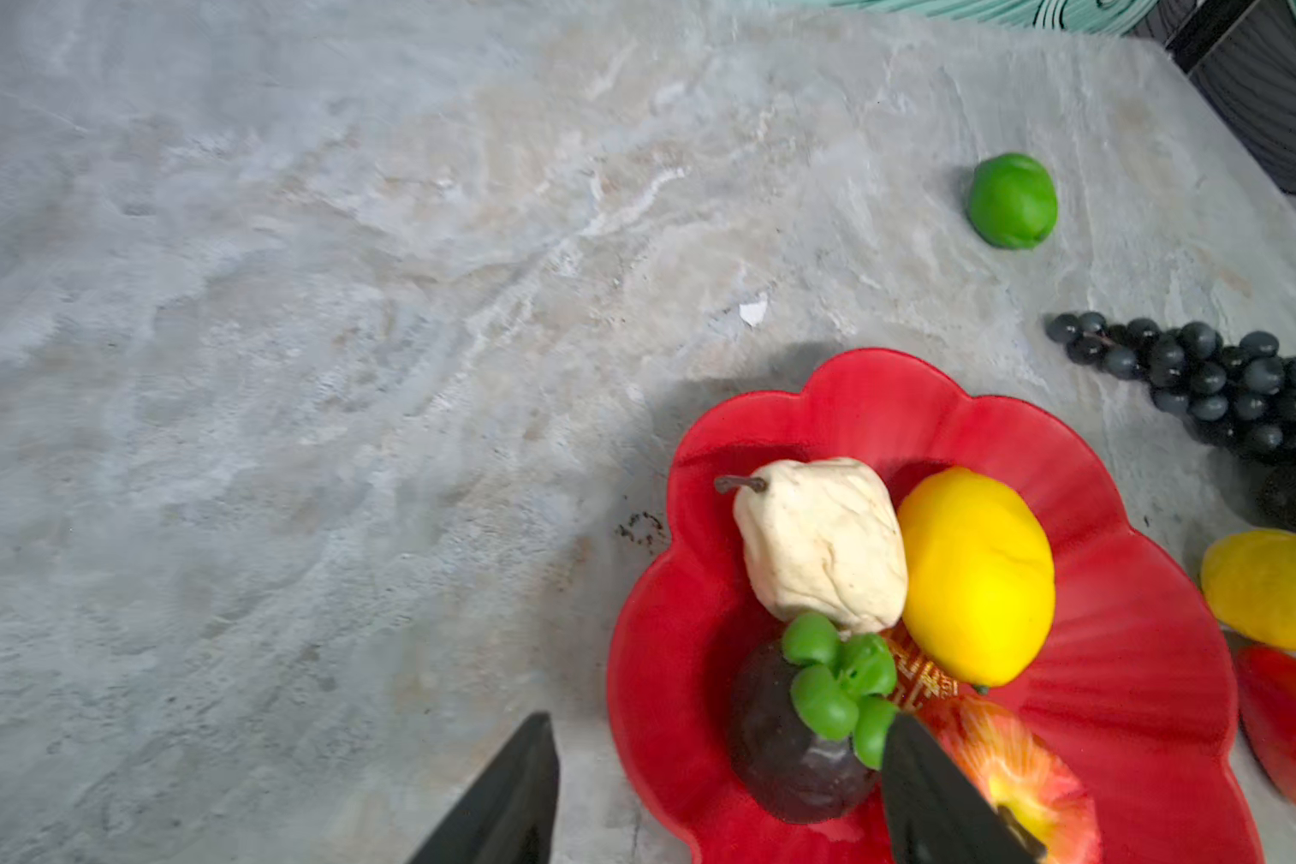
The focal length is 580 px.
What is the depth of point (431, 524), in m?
0.25
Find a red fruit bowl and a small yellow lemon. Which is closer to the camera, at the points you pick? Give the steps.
Red fruit bowl: pixel (1127, 694), depth ≈ 25.2 cm
Small yellow lemon: pixel (1275, 579), depth ≈ 27.8 cm
Compare the depths: 25.2 < 27.8
Closer: red fruit bowl
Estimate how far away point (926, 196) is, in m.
0.42
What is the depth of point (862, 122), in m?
0.45
